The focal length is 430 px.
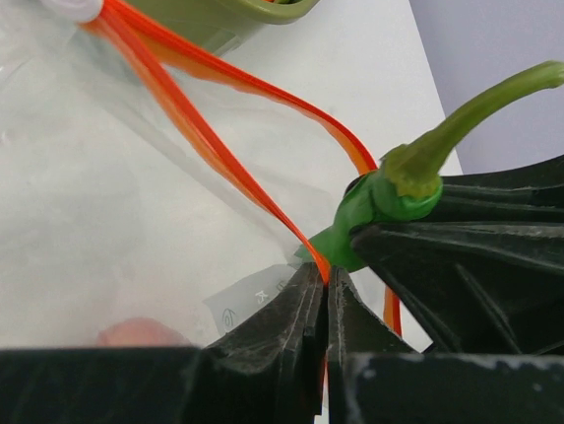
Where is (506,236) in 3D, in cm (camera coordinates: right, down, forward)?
(7.9, 0.8, 14.1)

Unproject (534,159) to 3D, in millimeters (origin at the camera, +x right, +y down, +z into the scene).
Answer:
(451, -95, 709)

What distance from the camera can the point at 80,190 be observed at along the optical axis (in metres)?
0.343

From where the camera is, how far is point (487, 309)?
149mm

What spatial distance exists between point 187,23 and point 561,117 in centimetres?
65.2

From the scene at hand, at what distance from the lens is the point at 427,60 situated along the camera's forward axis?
31.14 inches

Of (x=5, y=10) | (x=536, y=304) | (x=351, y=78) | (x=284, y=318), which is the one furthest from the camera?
(x=351, y=78)

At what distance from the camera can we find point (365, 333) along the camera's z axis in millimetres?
84

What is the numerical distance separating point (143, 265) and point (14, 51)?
0.179 metres

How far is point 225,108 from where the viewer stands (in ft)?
1.474

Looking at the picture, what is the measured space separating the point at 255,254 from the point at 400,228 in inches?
11.62

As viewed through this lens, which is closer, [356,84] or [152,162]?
[152,162]

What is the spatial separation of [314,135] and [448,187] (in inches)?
14.72

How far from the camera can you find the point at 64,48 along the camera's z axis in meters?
0.363

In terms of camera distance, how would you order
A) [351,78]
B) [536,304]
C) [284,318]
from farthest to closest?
[351,78], [536,304], [284,318]

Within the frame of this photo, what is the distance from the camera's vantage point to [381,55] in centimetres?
67.8

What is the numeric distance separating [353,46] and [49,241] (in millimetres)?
488

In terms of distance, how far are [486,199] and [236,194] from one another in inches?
11.76

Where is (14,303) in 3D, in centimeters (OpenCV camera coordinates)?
(-17.2, 5.9, 29.9)

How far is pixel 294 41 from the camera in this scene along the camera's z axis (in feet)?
1.792

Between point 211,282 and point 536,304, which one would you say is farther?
point 211,282

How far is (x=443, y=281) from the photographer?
147mm

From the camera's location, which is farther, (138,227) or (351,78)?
(351,78)
